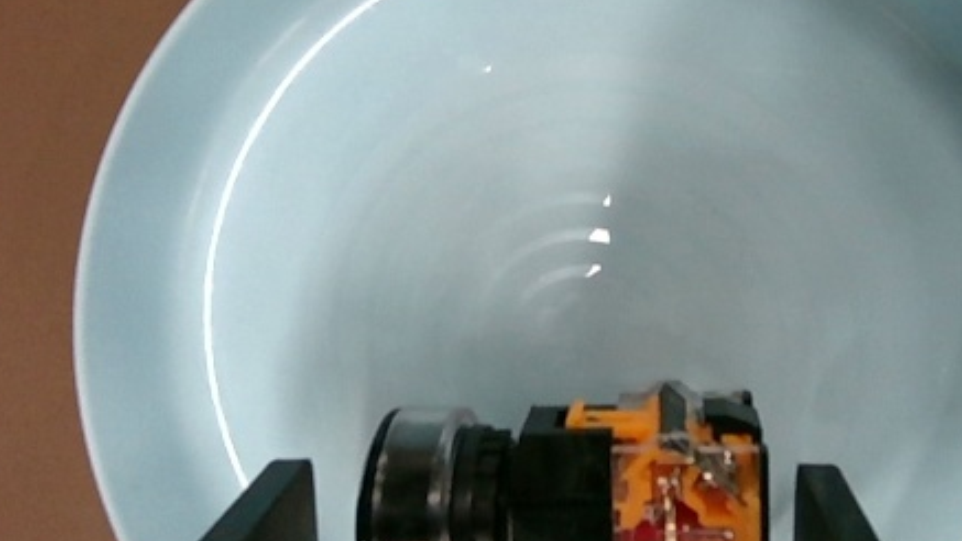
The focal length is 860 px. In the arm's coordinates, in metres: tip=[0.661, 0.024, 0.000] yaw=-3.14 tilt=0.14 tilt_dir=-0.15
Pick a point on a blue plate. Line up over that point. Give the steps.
Blue plate: pixel (337, 95)
Where the gripper would land: (554, 514)
Offset right in the image: about -0.039 m
Offset up in the image: about 0.081 m
Image right, in the arm's axes = (cos(yaw), sin(yaw)) = (cos(-3.14), sin(-3.14)) = (-1.000, -0.002)
Image up, in the arm's axes = (-sin(yaw), cos(yaw)) = (0.002, -1.000)
Move = offset right * image right + offset up * image up = -0.039 * (-1.000, -0.002) + 0.081 * (0.002, -1.000) = (0.039, -0.081) m
Goal = tip + move = (0.661, 0.024) + (0.039, -0.081) = (0.700, -0.057) m
Length of the move = sqrt(0.039^2 + (-0.081)^2) = 0.090 m
Lined up before moving (within 0.02 m)? 0.090 >= 0.02, so no
